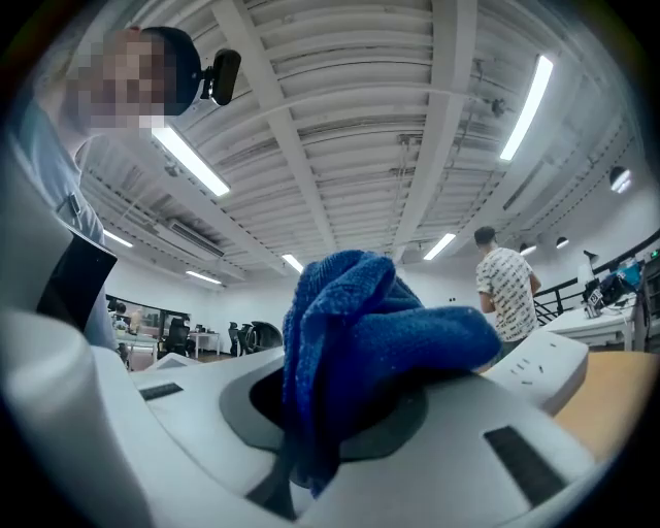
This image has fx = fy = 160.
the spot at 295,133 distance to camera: 128 centimetres
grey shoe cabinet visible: No
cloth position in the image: 361,331
